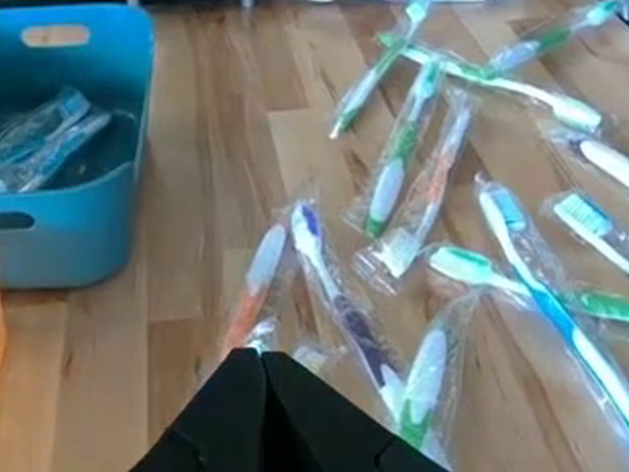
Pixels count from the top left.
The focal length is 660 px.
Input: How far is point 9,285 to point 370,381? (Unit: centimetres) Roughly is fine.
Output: My estimate is 20 cm.
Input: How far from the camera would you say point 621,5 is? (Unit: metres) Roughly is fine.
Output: It's 0.63 m away.
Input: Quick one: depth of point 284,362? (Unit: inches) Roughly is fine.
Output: The depth is 4 in.
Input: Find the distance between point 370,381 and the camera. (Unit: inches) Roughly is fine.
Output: 13 in, roughly.
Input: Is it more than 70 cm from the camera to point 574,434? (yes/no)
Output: no
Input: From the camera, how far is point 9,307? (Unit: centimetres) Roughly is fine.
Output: It's 34 cm away.
